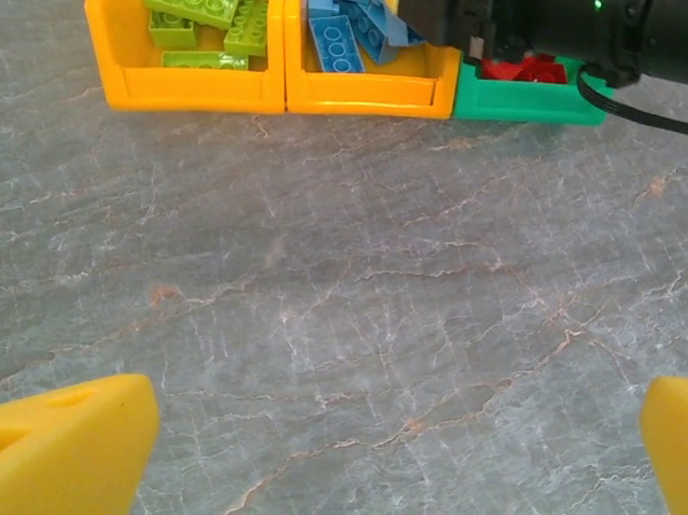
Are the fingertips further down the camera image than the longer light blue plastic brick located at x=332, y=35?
yes
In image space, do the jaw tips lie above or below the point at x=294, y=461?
above
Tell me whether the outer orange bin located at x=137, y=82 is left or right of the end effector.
left
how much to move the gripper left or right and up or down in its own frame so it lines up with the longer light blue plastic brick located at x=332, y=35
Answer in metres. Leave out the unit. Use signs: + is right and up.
[-0.053, 0.034]
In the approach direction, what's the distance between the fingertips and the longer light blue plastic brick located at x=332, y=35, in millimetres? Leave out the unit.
340
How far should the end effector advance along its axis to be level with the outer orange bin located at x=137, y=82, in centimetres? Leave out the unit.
26.4
